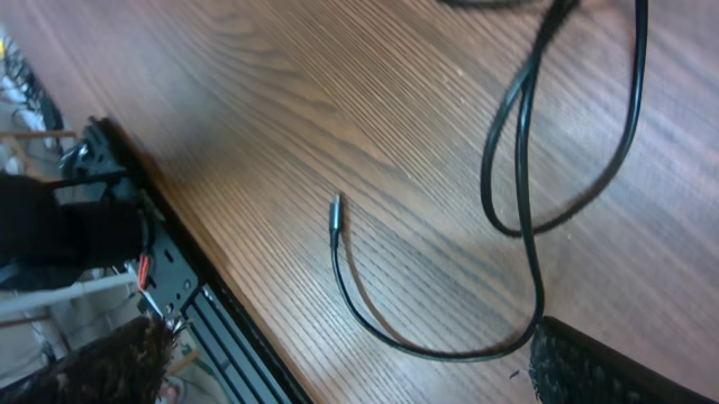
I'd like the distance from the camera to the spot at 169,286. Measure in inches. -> 14.2
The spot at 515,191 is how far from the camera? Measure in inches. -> 9.4
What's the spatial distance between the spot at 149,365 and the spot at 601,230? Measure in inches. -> 9.5
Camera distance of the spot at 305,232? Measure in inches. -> 12.5
